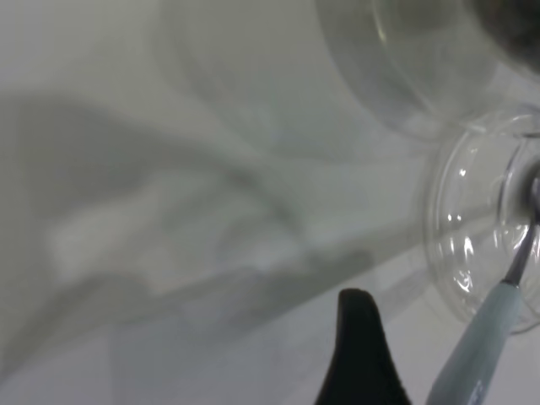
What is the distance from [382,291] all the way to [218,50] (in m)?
0.100

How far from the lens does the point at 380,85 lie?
182 mm

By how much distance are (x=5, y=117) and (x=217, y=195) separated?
0.057 meters

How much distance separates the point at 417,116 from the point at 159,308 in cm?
11.5

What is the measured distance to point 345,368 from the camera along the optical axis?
9.1cm

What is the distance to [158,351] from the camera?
144 mm

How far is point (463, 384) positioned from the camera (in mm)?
126

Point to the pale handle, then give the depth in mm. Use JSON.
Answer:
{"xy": [472, 363], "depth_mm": 131}

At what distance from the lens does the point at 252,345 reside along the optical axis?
0.159 metres

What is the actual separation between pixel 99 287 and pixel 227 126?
0.057 m

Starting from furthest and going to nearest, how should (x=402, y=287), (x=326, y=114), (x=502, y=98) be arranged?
1. (x=502, y=98)
2. (x=402, y=287)
3. (x=326, y=114)

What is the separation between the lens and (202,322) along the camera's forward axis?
0.151 meters

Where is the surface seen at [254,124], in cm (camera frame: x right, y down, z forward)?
(-0.6, -2.6, 15.7)

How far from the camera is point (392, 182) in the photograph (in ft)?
0.610

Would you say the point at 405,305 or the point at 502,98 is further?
the point at 502,98

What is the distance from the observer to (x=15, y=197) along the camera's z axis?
12.5cm

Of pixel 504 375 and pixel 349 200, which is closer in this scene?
pixel 349 200

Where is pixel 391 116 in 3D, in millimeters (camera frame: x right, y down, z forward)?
(41, -33, 185)
